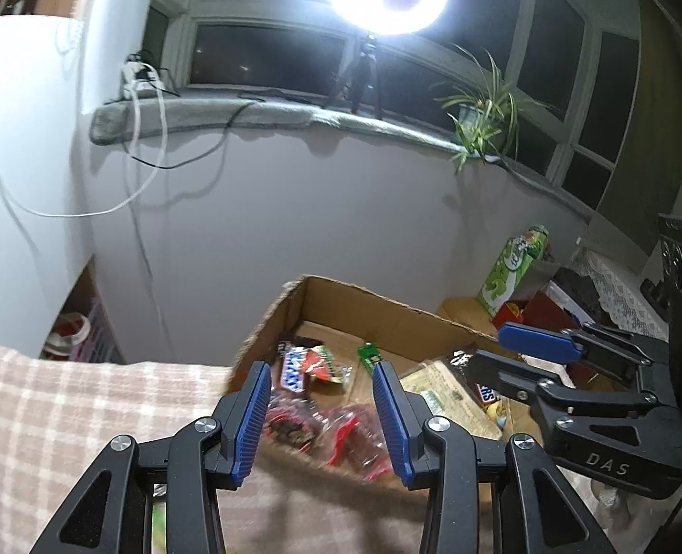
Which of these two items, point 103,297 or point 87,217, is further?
point 103,297

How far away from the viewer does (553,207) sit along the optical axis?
75.3 centimetres

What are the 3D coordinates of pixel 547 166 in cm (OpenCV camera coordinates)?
(144.3, -78.3, 156.6)

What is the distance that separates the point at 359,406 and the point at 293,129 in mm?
464

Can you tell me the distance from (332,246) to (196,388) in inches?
18.58

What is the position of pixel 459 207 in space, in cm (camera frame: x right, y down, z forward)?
(29.3, -17.4, 67.1)

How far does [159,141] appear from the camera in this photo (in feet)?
1.345

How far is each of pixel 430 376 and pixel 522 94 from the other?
5.805 feet

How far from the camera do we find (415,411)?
0.084 m

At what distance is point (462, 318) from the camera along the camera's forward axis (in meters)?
0.814

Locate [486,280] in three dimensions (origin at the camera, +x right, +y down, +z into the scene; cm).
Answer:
(47.4, 0.5, 87.1)

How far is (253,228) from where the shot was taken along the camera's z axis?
1.879 ft

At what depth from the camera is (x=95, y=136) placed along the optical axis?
340 mm

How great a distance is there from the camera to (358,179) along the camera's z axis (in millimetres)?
568

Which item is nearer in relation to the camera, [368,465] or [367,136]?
[368,465]

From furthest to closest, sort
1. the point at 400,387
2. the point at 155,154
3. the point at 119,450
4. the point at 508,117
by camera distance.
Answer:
the point at 508,117 > the point at 155,154 > the point at 400,387 > the point at 119,450

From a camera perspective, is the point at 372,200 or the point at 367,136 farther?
the point at 372,200

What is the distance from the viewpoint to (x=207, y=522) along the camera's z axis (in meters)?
0.040

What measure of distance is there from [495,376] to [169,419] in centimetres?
23.2

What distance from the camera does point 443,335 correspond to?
28.1cm

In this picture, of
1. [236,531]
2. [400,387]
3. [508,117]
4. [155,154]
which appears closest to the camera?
[400,387]

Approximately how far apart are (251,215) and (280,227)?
0.065 metres

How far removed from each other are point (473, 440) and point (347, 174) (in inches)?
21.64
